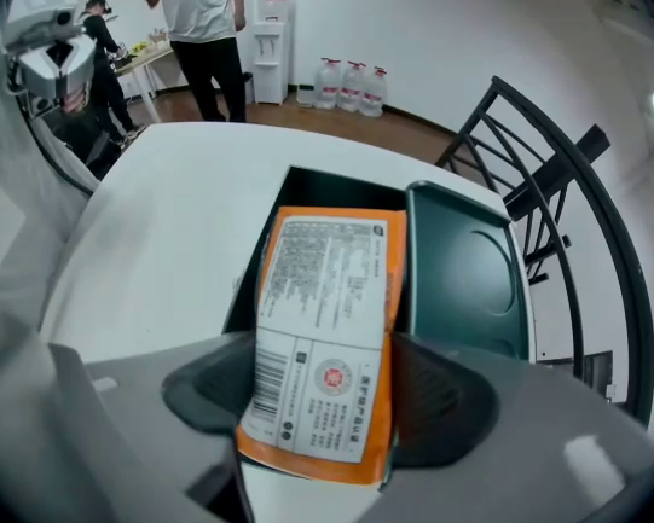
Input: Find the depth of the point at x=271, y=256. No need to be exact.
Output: 10 cm
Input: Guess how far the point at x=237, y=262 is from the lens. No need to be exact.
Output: 18 cm
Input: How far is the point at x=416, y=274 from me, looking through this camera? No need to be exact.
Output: 13 cm
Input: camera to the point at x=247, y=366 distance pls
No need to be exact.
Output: 8 cm
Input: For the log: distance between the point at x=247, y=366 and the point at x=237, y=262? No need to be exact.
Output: 13 cm
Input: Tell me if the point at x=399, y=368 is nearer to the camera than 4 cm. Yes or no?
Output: No
